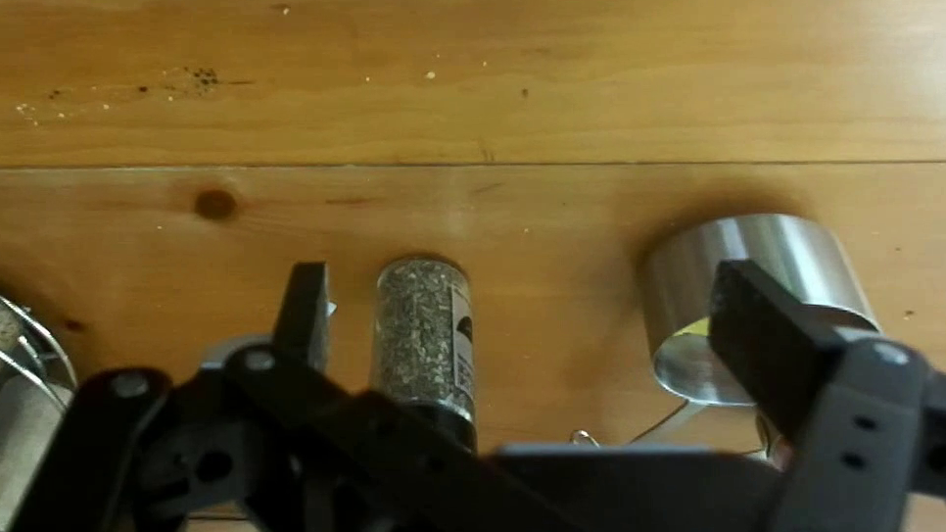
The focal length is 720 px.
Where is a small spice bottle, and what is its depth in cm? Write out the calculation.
Pixel: (421, 340)
Edge pixels: (373, 353), (471, 353)
Apparent size = 471 - 373 = 98 px
Physical size ≈ 4.0 cm
Distance from the camera = focal length * physical size / apparent size = 720 * 4.0 / 98 = 29.4 cm
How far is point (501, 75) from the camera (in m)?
0.256
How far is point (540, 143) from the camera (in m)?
0.276
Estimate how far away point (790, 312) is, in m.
0.130
